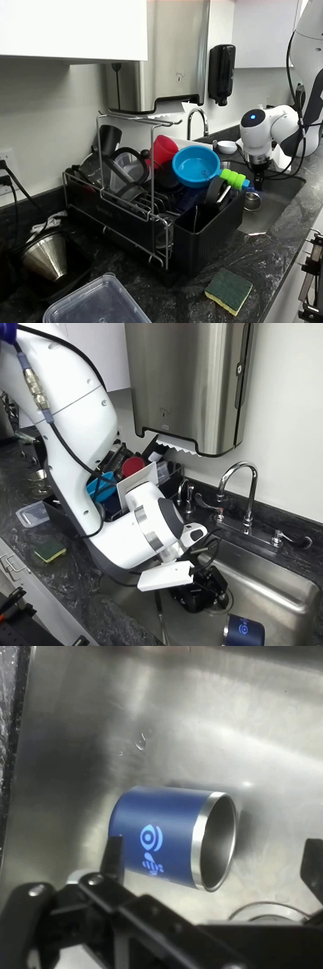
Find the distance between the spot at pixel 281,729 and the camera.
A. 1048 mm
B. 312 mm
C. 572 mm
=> B
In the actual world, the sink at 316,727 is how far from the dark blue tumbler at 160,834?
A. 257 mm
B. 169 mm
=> B
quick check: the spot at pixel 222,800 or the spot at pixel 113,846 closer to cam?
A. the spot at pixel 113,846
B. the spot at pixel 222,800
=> A
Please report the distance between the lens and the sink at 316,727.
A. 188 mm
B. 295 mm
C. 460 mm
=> B
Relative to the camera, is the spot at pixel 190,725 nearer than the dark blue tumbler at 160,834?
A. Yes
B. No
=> B
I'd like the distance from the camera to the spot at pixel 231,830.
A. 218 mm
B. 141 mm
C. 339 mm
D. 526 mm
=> C
